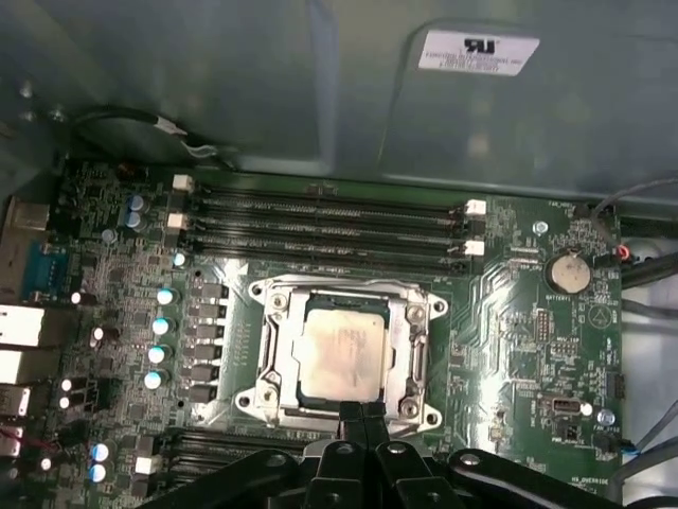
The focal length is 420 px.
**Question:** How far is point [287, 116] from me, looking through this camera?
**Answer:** Point [287, 116] sits about 17.0 centimetres away.

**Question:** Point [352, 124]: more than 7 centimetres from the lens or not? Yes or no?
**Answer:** Yes

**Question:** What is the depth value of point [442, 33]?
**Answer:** Looks like 11.1 centimetres.

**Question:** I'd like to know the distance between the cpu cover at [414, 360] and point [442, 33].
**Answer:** They're about 14.6 centimetres apart.

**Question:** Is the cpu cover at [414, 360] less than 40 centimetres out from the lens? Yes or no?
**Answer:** Yes

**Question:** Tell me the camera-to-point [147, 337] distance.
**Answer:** The depth is 21.4 centimetres.

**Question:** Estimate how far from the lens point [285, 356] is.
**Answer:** Somewhere near 20.7 centimetres.

